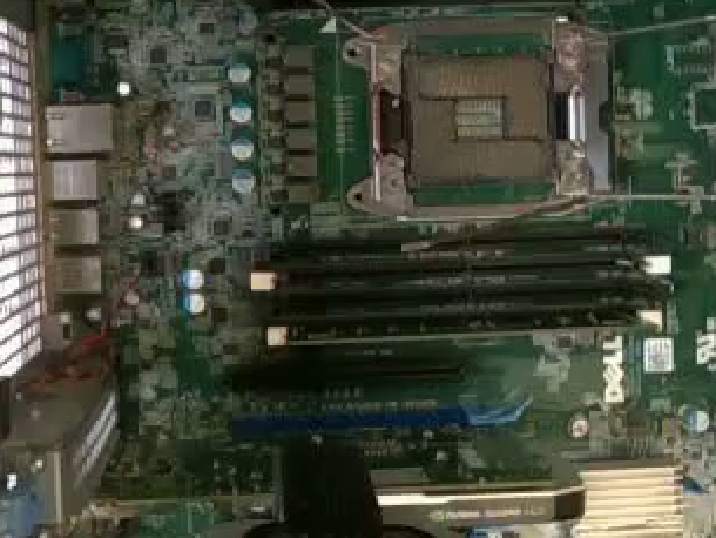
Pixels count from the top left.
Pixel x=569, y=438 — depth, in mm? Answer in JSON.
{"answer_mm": 384}
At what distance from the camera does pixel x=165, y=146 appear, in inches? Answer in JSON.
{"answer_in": 13.9}
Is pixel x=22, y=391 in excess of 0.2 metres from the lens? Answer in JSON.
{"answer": true}
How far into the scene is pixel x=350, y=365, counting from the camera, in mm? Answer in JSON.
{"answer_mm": 368}
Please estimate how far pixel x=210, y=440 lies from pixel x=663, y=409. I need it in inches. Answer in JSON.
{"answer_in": 7.1}
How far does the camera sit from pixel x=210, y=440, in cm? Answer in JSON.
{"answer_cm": 35.4}
